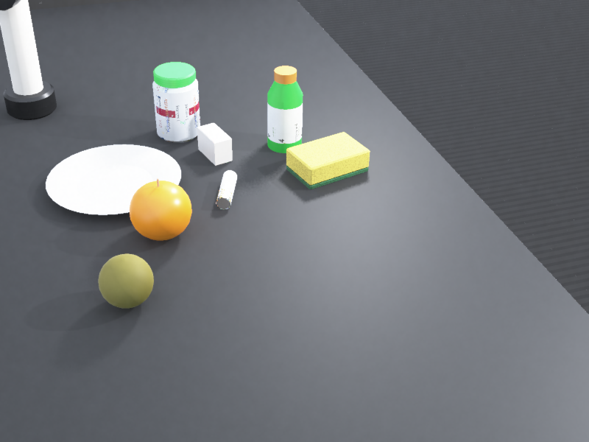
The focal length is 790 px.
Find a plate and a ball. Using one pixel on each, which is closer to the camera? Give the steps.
Plate: pixel (108, 177), depth: about 104.3 cm
Ball: pixel (126, 281), depth: about 80.4 cm
Comparison: 80.4 < 104.3
Answer: ball
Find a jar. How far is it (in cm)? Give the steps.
Location: (176, 102)
Edge pixels: (173, 62), (179, 142)
Size in pixels = sqrt((179 - 173)^2 + (142 - 62)^2) = 80 px
Real size: about 11.1 cm
Distance = focal length * real size / size in pixels = 790 * 11.1 / 80 = 109.6 cm
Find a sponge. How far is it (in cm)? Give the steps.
Location: (327, 160)
Edge pixels: (289, 171), (366, 148)
Size in pixels = sqrt((366 - 289)^2 + (171 - 148)^2) = 80 px
Real size: about 10.6 cm
Distance = focal length * real size / size in pixels = 790 * 10.6 / 80 = 104.7 cm
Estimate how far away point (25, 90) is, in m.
1.164
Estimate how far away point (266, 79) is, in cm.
130.8
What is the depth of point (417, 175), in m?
1.069
